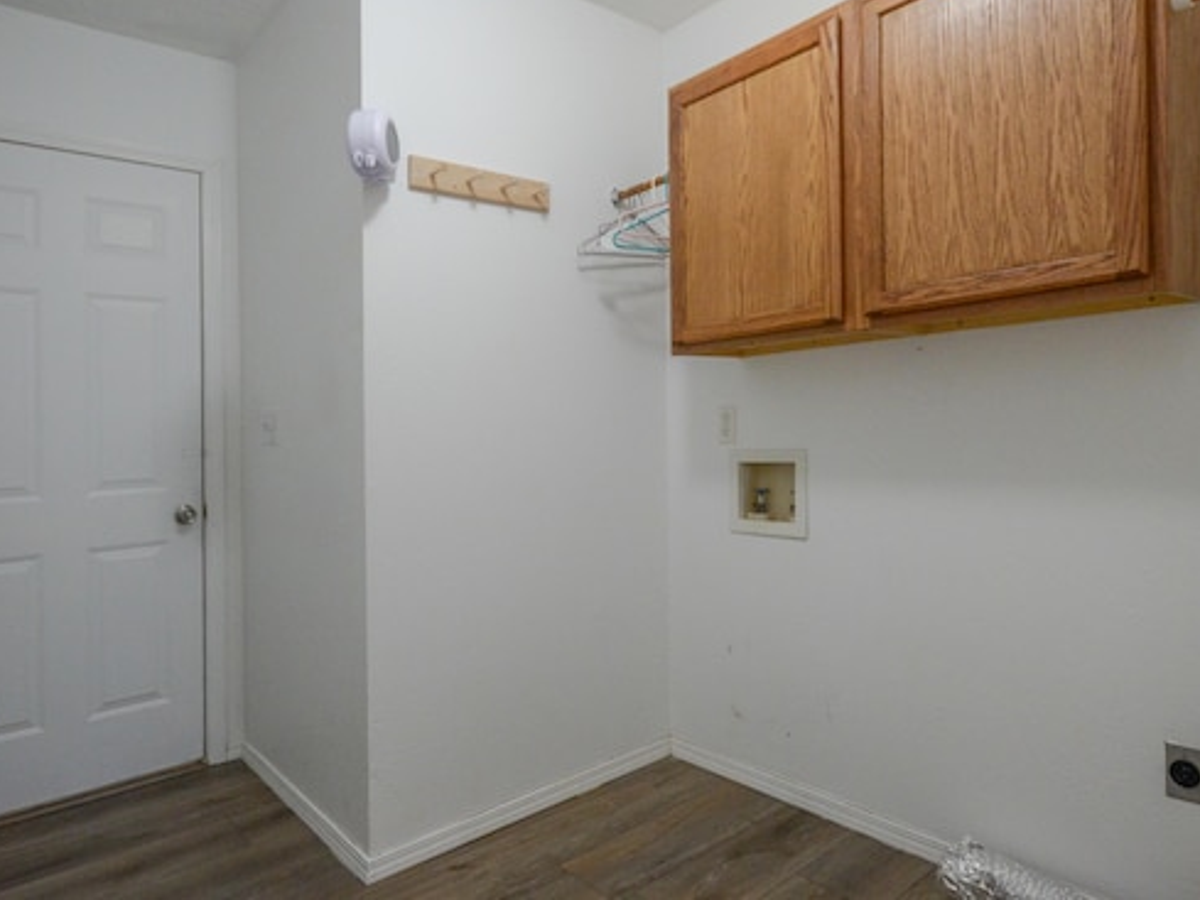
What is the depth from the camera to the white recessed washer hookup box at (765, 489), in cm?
248.2
